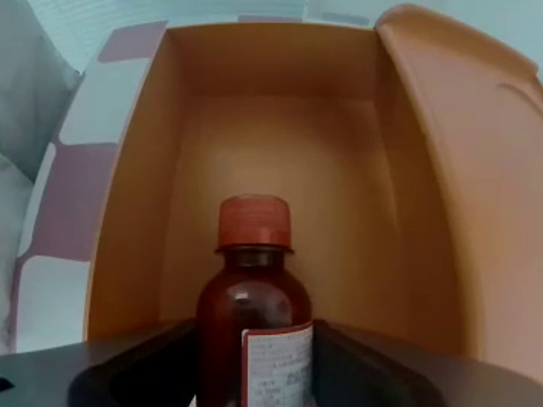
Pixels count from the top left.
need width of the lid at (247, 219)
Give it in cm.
Close to 1.9 cm.
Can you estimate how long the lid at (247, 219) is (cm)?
I'd guess 2.8 cm.
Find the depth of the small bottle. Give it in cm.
Approximately 7.8 cm.
